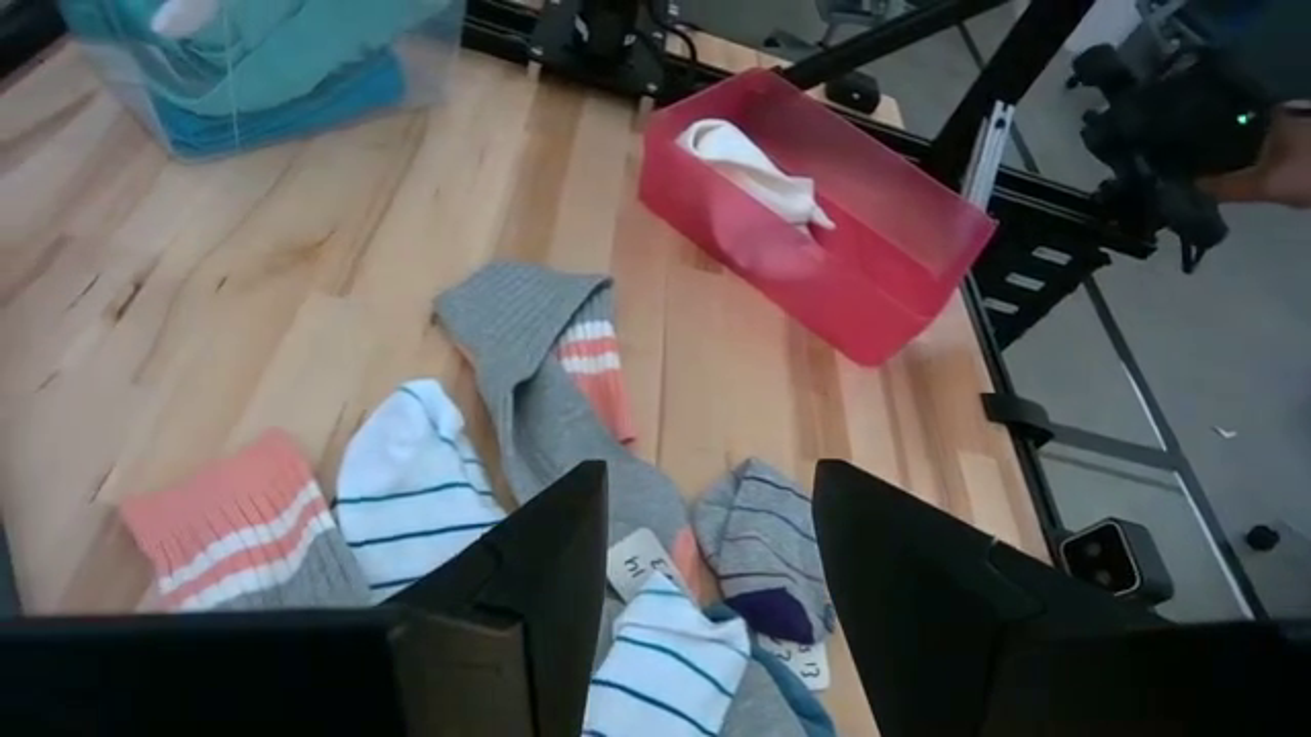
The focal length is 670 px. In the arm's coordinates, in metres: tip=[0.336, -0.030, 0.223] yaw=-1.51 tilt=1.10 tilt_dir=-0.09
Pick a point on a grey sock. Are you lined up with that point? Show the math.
Grey sock: pixel (752, 525)
Spot straight below the gripper: below the image
Error right in the image ≈ 0.101 m
Error up in the image ≈ 0.120 m
Image right, in the arm's axes = (cos(yaw), sin(yaw)) = (cos(-1.51), sin(-1.51)) = (0.061, -0.998)
Image up, in the arm's axes = (-sin(yaw), cos(yaw)) = (0.998, 0.061)
Move = error right × image right + error up × image up = 0.101 × (0.061, -0.998) + 0.120 × (0.998, 0.061) = (0.126, -0.093) m
New position = tip + move = (0.336, -0.030) + (0.126, -0.093) = (0.462, -0.123) m
Length of the move = √(0.126² + (-0.093)²) = 0.157 m
Lined up (within 0.02 m)? 0.157 ≥ 0.02, so no
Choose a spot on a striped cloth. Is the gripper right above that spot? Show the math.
Striped cloth: pixel (666, 678)
Spot straight below the gripper: below the image
Error right in the image ≈ 0.049 m
Error up in the image ≈ 0.033 m
Image right, in the arm's axes = (cos(yaw), sin(yaw)) = (cos(-1.51), sin(-1.51)) = (0.061, -0.998)
Image up, in the arm's axes = (-sin(yaw), cos(yaw)) = (0.998, 0.061)
Move = error right × image right + error up × image up = 0.049 × (0.061, -0.998) + 0.033 × (0.998, 0.061) = (0.036, -0.047) m
New position = tip + move = (0.336, -0.030) + (0.036, -0.047) = (0.372, -0.077) m
Length of the move = √(0.036² + (-0.047)²) = 0.059 m
Lined up (within 0.02 m)? 0.059 ≥ 0.02, so no
